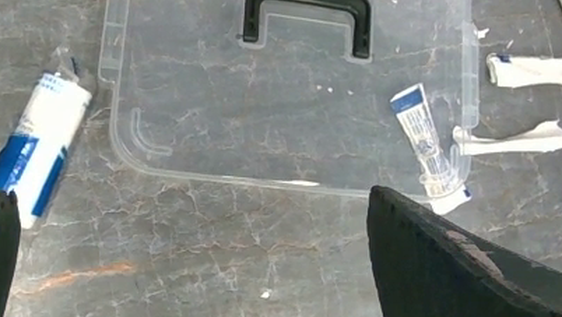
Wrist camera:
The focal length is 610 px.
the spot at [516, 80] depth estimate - 42.1 cm.
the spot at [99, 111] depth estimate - 34.2 cm.
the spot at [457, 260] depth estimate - 10.3 cm.
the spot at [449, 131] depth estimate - 41.0 cm.
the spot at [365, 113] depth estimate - 39.4 cm.
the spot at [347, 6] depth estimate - 37.0 cm.
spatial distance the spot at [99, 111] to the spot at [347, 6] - 16.1 cm.
